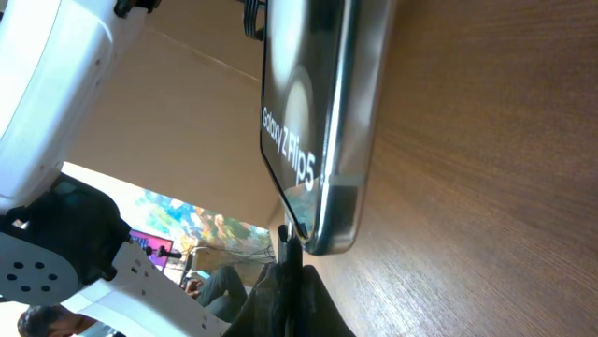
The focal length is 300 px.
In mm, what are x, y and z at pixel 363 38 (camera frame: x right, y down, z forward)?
(12, -22, 52)

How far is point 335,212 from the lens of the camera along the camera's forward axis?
62 millimetres

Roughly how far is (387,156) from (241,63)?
18.87 inches

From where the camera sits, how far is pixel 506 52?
344mm

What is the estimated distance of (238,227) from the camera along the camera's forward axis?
8.272 ft

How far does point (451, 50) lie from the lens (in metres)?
0.43

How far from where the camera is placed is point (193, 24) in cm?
73.4

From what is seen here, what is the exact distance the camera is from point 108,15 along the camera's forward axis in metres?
0.18

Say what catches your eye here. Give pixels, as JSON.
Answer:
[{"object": "charger", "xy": [291, 227]}]

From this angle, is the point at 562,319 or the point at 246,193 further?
the point at 246,193

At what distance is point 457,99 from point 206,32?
0.61 meters

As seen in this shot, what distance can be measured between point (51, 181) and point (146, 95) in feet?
1.89

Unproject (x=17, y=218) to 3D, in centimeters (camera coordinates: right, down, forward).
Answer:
(-21.3, 3.9, 22.9)

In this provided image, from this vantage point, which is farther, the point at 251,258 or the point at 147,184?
the point at 251,258

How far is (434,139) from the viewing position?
1.323 ft

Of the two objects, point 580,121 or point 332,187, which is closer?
point 332,187

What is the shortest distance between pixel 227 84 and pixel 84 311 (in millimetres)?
625

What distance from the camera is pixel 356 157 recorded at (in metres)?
0.06
